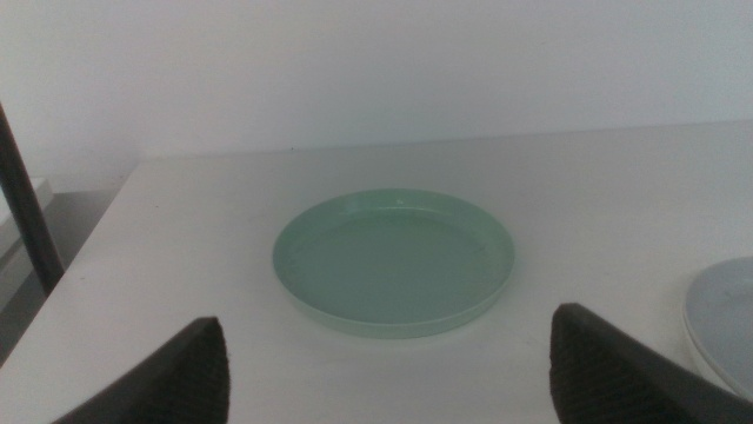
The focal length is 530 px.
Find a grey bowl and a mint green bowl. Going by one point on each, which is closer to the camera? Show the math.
Grey bowl: at (724, 324), depth ≈ 34.6 cm
Mint green bowl: at (394, 262), depth ≈ 42.0 cm
Comparison: 34.6 < 42.0
Answer: grey bowl
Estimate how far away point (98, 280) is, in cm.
41.8
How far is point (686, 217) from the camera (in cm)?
47.2
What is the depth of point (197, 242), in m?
0.46
